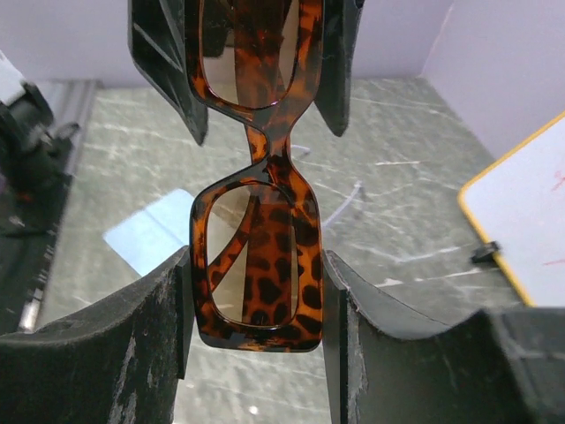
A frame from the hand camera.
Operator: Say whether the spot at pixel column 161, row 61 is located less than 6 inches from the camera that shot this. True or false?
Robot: False
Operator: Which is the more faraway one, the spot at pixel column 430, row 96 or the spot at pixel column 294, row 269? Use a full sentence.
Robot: Between the spot at pixel column 294, row 269 and the spot at pixel column 430, row 96, the one that lies farther from the camera is the spot at pixel column 430, row 96.
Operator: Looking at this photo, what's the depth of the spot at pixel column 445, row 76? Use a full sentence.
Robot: From the lens, the spot at pixel column 445, row 76 is about 32.2 inches away.
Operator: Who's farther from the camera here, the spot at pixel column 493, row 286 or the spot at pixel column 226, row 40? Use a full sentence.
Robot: From the camera's viewpoint, the farther of the spot at pixel column 493, row 286 and the spot at pixel column 226, row 40 is the spot at pixel column 493, row 286.
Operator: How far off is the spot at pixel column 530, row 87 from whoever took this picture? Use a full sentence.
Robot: The range from the camera to the spot at pixel column 530, row 87 is 24.2 inches.
